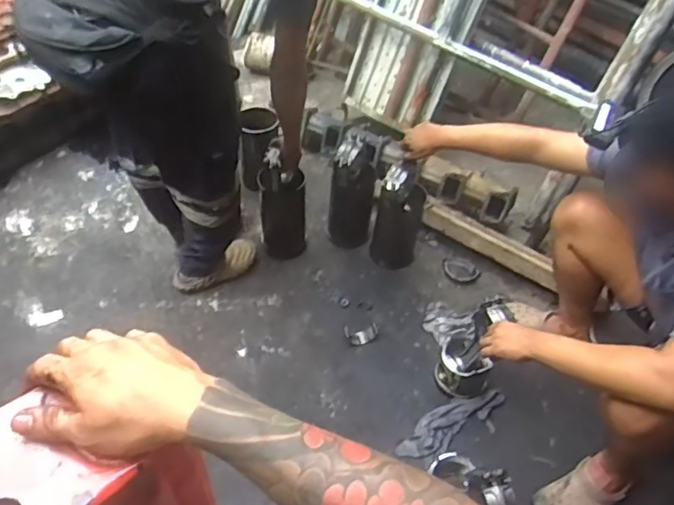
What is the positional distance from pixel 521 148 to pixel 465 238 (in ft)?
1.745

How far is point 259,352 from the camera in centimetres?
160.9

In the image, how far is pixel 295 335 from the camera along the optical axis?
1.649 m

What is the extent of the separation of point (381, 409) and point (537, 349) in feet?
1.745

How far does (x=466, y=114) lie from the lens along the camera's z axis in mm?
2351

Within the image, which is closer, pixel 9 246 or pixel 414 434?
pixel 414 434

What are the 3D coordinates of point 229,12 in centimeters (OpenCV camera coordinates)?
(-47.2, -105.2, 258.7)

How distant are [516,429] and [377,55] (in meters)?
1.359

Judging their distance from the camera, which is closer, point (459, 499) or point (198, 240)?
point (459, 499)

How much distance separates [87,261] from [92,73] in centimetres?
88.3

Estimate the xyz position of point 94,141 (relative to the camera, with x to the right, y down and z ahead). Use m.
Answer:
(-0.858, -0.393, 2.091)

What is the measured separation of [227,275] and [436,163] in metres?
0.747

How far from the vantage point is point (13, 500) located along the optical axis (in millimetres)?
388

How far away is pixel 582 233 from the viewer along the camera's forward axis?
1.301 metres

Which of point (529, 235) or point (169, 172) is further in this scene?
point (529, 235)

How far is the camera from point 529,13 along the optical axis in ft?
6.952

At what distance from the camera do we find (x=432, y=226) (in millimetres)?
1876

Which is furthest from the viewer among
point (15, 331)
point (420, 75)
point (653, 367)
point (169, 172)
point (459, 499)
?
point (420, 75)

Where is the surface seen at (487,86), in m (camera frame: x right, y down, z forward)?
(0.562, -0.620, 2.197)

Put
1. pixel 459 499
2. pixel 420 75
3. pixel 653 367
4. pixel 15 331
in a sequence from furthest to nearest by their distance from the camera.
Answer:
pixel 420 75
pixel 15 331
pixel 653 367
pixel 459 499

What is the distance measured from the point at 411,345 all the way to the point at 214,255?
614mm

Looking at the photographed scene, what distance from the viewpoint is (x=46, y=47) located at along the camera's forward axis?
1010 millimetres

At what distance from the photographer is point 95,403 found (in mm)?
393
